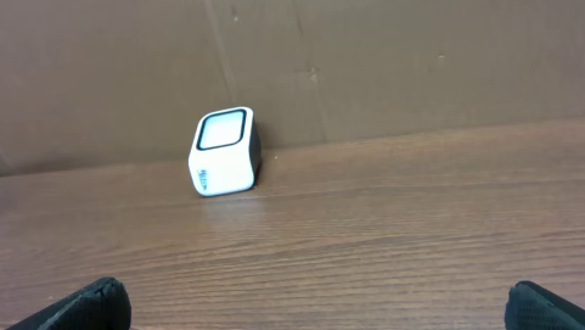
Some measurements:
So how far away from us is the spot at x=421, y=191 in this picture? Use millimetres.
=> 458
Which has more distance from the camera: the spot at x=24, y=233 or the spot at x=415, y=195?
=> spot at x=24, y=233
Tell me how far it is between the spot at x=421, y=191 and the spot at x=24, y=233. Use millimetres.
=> 584
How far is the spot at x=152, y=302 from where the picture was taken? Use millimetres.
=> 404
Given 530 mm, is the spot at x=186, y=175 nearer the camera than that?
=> nope
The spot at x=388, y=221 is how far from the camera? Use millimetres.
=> 423
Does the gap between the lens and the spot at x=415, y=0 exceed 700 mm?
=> nope
